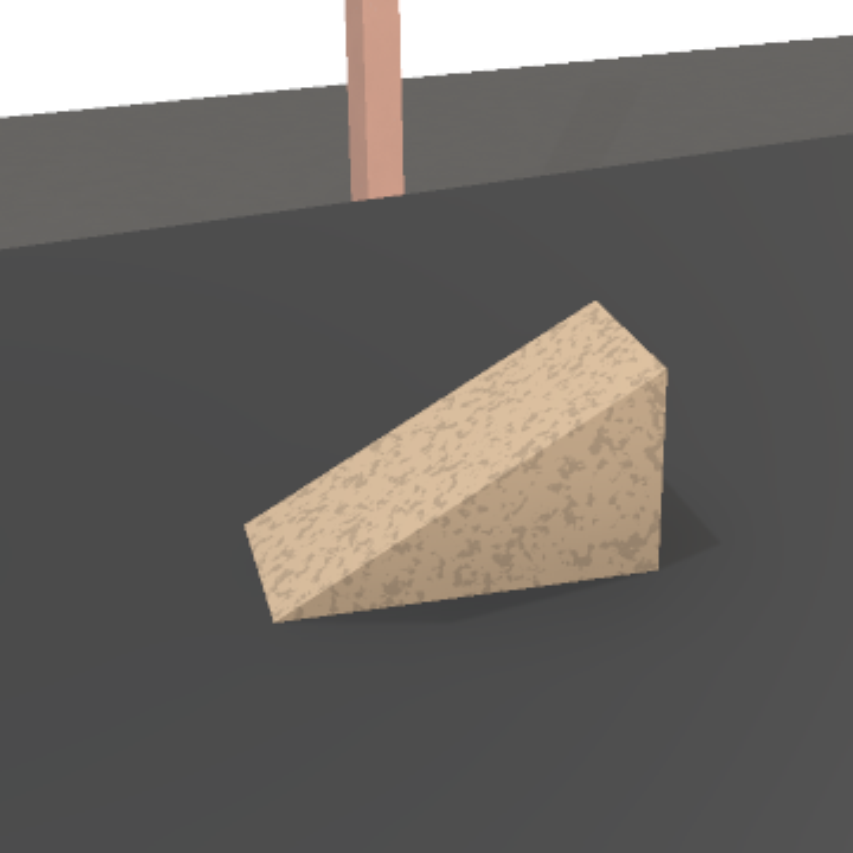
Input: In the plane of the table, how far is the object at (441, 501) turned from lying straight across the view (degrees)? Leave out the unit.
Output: 13
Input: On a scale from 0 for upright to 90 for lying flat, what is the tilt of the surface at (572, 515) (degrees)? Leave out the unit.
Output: 0
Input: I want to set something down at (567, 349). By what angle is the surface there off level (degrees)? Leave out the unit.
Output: 29
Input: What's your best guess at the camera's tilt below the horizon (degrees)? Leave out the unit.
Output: 23
